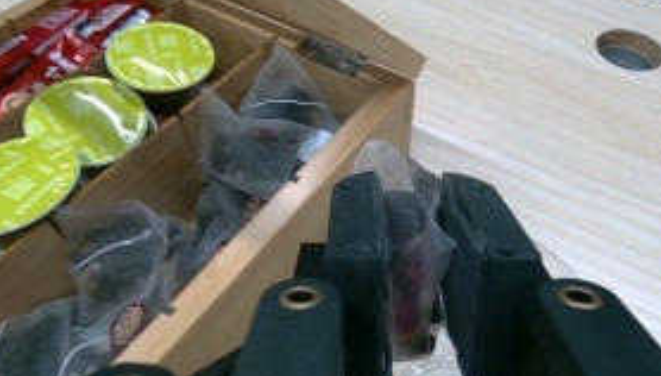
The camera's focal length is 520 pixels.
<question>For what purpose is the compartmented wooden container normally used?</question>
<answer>It is normally used for storing and organising small items.</answer>
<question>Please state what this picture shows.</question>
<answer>A black gripper holds a translucent mesh bag beside a wooden box containing similar bags, green-lidded containers and red packets.</answer>
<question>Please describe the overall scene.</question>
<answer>An open wooden box with several compartments rests on a light wood-grain surface, holding mesh bags, containers with shiny green tops and red packets. In the foreground, the two dark jaws of a gripper grasp a mesh bag outside the box. A round hole is visible in the surface towards the upper right.</answer>
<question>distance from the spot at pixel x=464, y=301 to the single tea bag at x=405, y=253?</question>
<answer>13 mm</answer>
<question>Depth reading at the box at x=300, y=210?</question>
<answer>207 mm</answer>
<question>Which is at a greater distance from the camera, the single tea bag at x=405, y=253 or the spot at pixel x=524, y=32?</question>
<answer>the spot at pixel x=524, y=32</answer>
